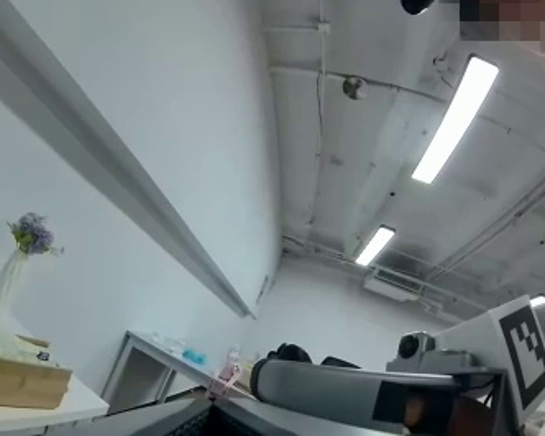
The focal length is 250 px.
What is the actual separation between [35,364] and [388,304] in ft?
18.208

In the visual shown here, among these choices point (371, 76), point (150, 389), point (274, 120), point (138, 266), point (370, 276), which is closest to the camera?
point (138, 266)

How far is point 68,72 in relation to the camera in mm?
559

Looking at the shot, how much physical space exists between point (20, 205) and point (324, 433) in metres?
0.993

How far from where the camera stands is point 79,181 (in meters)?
0.812

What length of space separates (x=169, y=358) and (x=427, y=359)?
147.4cm

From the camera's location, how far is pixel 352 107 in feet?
8.297

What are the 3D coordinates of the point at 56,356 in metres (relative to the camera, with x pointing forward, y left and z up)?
(0.727, 0.965, -0.593)

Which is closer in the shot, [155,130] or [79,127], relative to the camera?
[79,127]

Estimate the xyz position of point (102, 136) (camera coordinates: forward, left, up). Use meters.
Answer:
(0.829, 0.628, 0.350)

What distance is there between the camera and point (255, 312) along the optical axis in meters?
4.291

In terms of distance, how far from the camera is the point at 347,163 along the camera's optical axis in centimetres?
316.4

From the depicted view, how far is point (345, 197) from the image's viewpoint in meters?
3.682

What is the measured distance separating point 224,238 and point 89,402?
1.734 metres

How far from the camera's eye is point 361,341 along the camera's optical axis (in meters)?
4.425

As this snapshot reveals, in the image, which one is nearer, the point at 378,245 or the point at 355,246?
the point at 378,245

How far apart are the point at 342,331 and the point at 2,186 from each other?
16.861ft

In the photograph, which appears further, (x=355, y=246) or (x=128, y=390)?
(x=355, y=246)

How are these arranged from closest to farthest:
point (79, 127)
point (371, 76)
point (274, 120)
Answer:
point (79, 127) → point (371, 76) → point (274, 120)

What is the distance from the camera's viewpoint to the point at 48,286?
703 mm

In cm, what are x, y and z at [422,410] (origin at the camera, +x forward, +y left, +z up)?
(9.2, -7.8, -8.4)

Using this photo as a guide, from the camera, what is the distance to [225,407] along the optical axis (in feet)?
0.257

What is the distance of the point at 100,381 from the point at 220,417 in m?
1.606
